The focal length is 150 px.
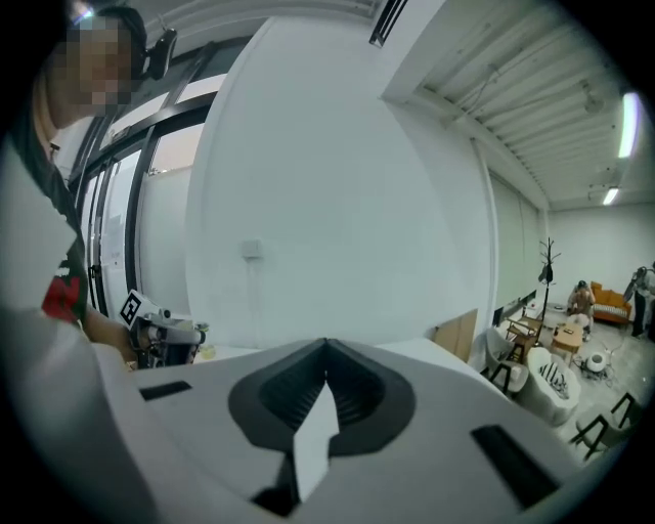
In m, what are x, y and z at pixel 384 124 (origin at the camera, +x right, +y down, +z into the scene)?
(0.352, -0.885, 0.772)

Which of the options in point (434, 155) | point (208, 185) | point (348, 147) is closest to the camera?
point (208, 185)

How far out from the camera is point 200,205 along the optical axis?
0.602 m

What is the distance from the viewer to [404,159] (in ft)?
2.635

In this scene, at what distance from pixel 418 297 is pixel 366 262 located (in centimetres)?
41.4

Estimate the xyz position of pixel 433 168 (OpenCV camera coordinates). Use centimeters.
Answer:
(71.3, -63.7, 84.8)

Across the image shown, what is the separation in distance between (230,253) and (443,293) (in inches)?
50.80

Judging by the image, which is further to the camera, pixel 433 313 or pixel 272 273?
pixel 433 313

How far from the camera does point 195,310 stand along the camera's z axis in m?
0.603

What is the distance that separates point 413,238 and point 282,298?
78.8 centimetres

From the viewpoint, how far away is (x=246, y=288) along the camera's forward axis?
0.680 meters

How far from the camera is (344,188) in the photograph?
0.742 meters

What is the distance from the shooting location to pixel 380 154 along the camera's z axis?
0.772m

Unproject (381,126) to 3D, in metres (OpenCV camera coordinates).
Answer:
(0.327, -0.857, 0.768)

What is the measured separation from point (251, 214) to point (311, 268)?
39.0 cm

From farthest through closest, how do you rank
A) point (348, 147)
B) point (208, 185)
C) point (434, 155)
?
point (434, 155) → point (348, 147) → point (208, 185)

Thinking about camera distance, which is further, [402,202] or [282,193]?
[402,202]

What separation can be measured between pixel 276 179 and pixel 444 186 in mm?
1087

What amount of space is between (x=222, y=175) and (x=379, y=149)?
874 millimetres

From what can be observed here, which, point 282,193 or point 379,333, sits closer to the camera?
point 282,193

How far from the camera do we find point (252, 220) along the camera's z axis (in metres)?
0.671

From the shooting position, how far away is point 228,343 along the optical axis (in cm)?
66.9

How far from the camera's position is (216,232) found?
642 mm
